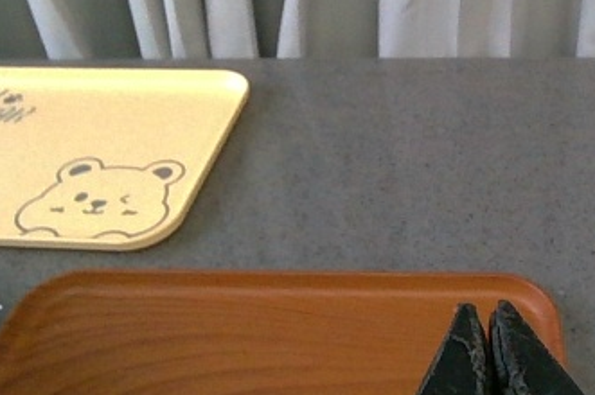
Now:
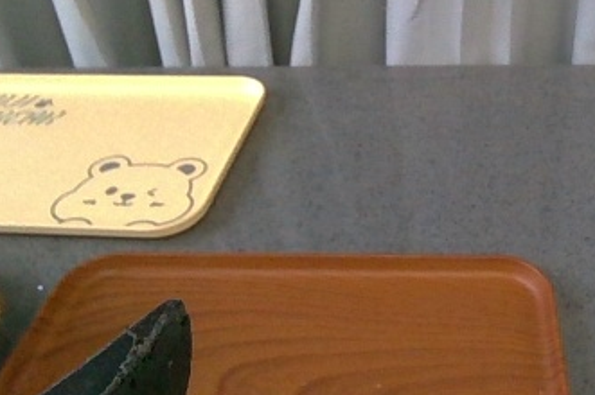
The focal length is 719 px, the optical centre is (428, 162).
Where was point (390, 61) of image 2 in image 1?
[383, 54]
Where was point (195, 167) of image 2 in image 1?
[172, 171]
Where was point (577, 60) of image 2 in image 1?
[582, 52]
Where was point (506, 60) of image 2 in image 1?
[506, 52]
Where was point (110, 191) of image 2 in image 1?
[80, 197]
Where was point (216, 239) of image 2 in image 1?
[192, 252]
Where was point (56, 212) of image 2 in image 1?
[20, 221]
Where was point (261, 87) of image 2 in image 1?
[245, 81]
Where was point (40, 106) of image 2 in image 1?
[9, 102]
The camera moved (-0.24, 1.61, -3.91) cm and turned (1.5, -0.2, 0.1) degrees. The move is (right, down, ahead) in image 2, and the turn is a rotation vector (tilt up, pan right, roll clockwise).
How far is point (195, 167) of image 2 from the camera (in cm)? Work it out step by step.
Match in image 1: (172, 171)
Lens distortion: small
With the camera's turn undone = (172, 171) rotated by (-1.5, 0.2, -0.1) degrees = (175, 190)
Parallax in y = 190 - 167 = 23 px
Pixels from centre = 190 - 162 = 28 px
Depth = (focal length × move down - pixels from centre × move ahead) / parallax = (719 × 1.61 - 28 × (-3.91)) / 23 = (1157.59 - (-109.48)) / 23 = 1267.07 / 23 = 55.1 cm
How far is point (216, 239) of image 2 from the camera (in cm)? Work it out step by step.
Match in image 1: (192, 252)
Lens distortion: small
With the camera's turn undone = (192, 252) rotated by (-1.5, 0.2, -0.1) degrees = (194, 271)
Parallax in y = 271 - 239 = 32 px
Pixels from centre = 271 - 162 = 109 px
Depth = (focal length × move down - pixels from centre × move ahead) / parallax = (719 × 1.61 - 109 × (-3.91)) / 32 = (1157.59 - (-426.19)) / 32 = 1583.78 / 32 = 49.5 cm
